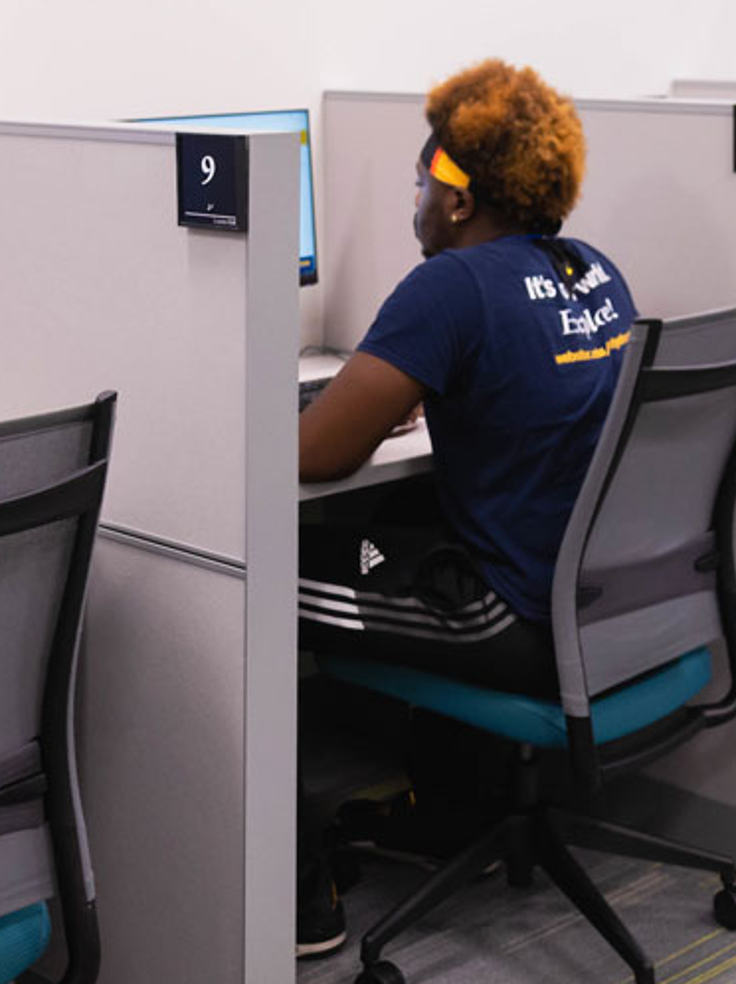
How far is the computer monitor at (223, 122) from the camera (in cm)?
319.5
